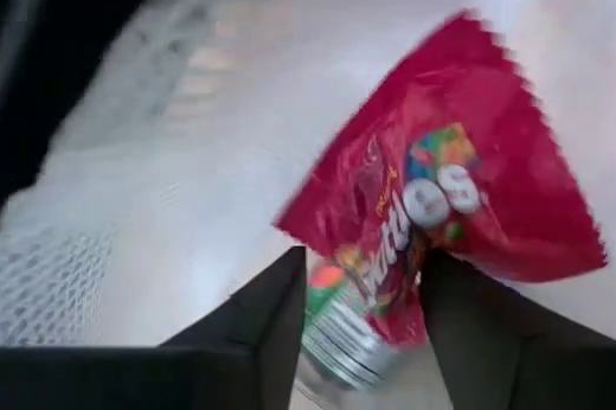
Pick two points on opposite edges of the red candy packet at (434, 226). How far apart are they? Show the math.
Physical size ≈ 6.2 cm
Endpoints: (364, 294), (543, 123)
Apparent size = √((543 - 364)² + (294 - 123)²) = 248 px
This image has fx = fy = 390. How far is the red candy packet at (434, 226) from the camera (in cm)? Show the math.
Distance from the camera = focal length × physical size / apparent size = 390 × 6.2 / 248 = 9.8 cm
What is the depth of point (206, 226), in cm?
31.1
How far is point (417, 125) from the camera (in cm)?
9.3
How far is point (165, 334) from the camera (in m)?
0.287
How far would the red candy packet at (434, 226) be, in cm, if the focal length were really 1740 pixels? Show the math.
Distance from the camera = focal length × physical size / apparent size = 1740 × 6.2 / 248 = 43.5 cm
